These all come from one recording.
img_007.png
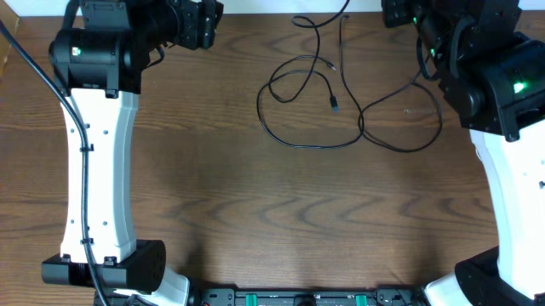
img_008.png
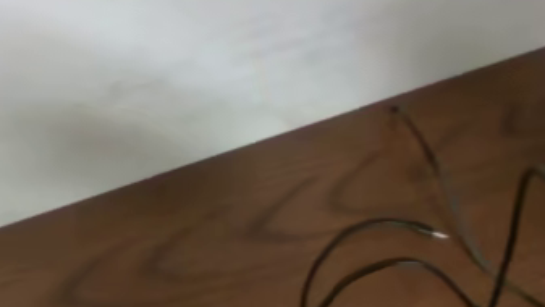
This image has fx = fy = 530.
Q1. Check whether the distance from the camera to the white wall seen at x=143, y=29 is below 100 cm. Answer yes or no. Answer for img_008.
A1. yes

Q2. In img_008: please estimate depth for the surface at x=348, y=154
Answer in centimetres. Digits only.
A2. 60.8

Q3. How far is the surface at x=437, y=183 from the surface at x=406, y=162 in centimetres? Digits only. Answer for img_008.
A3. 4.1

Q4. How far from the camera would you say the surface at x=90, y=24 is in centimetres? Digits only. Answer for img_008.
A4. 39.6

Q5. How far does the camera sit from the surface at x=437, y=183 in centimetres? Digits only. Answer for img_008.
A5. 59.1

